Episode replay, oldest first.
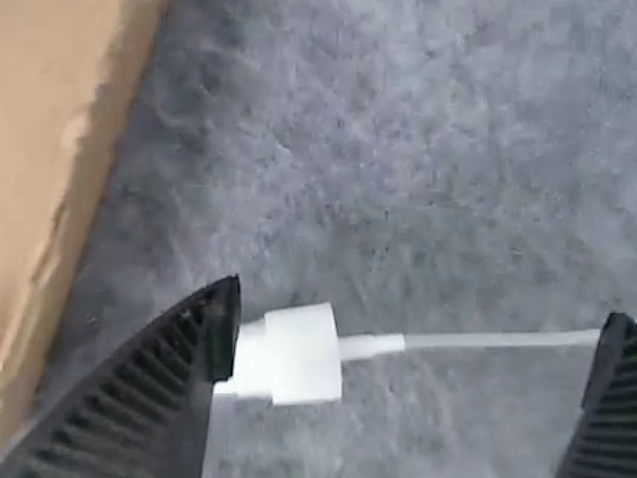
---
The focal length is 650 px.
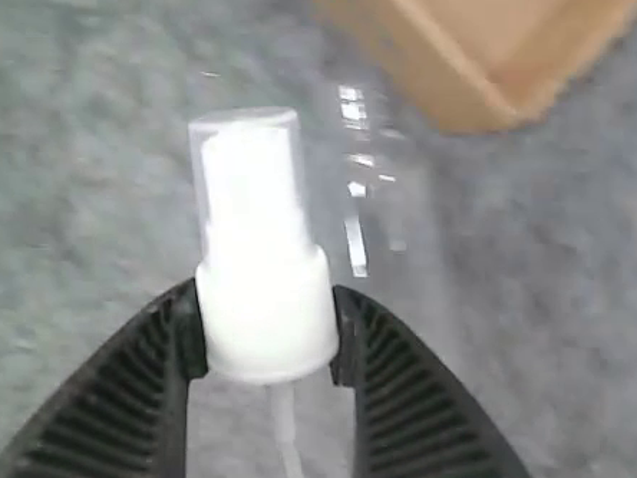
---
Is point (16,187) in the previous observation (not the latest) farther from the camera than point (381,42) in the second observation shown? Nope.
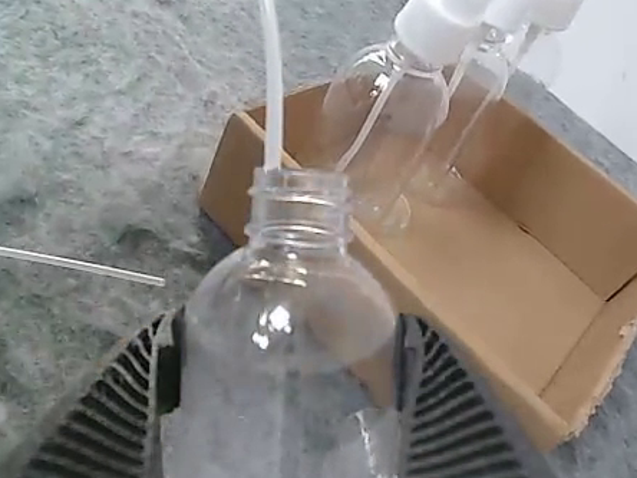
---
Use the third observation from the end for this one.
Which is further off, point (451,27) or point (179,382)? Point (451,27).
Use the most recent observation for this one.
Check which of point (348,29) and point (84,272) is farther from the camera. Point (348,29).
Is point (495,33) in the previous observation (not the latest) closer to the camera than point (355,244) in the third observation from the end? Nope.
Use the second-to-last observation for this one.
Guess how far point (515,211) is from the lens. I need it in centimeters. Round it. 25 centimetres.
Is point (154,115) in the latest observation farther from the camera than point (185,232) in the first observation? Yep.
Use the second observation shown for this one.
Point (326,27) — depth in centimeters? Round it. 23 centimetres.
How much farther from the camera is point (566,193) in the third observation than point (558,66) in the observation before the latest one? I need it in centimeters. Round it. 12 centimetres.
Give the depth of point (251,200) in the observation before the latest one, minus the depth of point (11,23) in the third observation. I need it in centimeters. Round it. -17 centimetres.
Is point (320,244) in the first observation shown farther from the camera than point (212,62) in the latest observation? Nope.
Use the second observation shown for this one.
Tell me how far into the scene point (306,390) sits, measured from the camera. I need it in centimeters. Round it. 24 centimetres.
